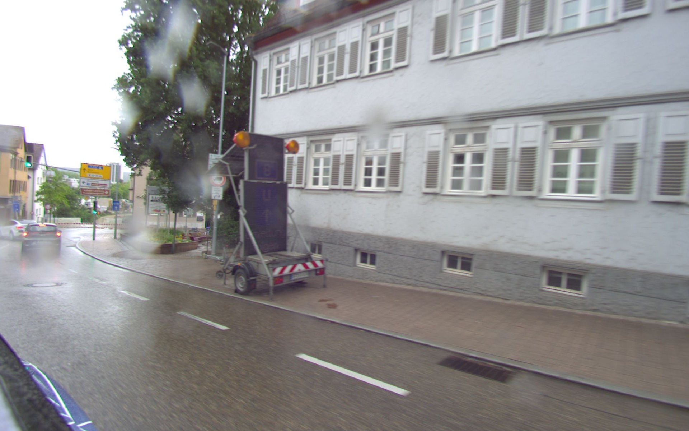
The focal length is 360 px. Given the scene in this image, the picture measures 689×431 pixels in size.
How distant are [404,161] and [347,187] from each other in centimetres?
180

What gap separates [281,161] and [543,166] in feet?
18.2

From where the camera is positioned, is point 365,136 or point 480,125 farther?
point 365,136

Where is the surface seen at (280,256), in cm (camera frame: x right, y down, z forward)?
(-137, 96, 843)

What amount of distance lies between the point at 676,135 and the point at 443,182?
3771 millimetres

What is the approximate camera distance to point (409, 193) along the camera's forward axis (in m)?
8.44

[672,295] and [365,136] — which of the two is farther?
[365,136]

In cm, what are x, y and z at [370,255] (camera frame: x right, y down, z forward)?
(85, 110, 979)

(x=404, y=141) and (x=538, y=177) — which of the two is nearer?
(x=538, y=177)

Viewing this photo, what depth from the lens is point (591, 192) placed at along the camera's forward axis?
247 inches

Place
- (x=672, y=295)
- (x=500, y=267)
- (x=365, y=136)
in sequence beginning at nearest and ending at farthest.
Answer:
(x=672, y=295), (x=500, y=267), (x=365, y=136)

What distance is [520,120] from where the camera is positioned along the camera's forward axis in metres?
6.89

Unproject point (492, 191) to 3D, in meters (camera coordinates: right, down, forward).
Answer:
(3.08, -0.44, 7.21)

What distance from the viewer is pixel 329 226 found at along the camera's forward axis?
10083 mm

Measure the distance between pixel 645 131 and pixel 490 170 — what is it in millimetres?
2440

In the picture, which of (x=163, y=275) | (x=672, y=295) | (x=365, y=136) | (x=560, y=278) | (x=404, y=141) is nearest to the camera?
(x=672, y=295)

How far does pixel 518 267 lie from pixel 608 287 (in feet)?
4.58

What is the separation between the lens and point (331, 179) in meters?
9.98

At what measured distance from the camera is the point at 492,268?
7185 mm

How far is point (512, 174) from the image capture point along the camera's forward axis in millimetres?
6969

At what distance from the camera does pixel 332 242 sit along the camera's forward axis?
9913 mm

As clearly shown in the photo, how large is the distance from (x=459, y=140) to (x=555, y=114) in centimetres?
194

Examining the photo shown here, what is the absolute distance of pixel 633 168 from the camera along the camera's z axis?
5.77 m
